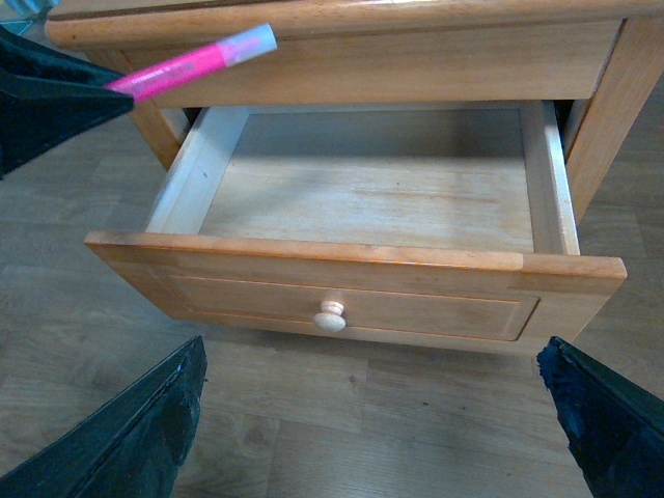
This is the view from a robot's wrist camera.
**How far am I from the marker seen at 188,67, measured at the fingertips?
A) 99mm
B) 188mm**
B

